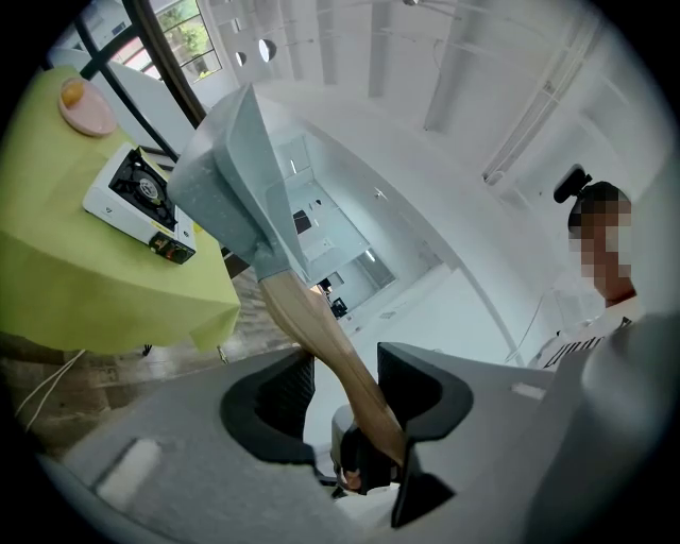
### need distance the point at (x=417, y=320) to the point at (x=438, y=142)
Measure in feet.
8.2 feet

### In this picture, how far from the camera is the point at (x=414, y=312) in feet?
Approximately 4.0 feet.

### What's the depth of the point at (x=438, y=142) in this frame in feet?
The depth is 5.9 feet.

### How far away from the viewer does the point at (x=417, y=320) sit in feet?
It's about 4.0 feet away.

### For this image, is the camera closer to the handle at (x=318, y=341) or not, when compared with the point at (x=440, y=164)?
Yes.

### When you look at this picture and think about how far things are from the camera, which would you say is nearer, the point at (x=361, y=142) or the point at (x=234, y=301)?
The closer one is the point at (x=234, y=301).

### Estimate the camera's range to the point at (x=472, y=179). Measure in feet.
Roughly 5.2 feet from the viewpoint.

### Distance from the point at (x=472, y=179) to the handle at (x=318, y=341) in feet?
Close to 8.4 feet.

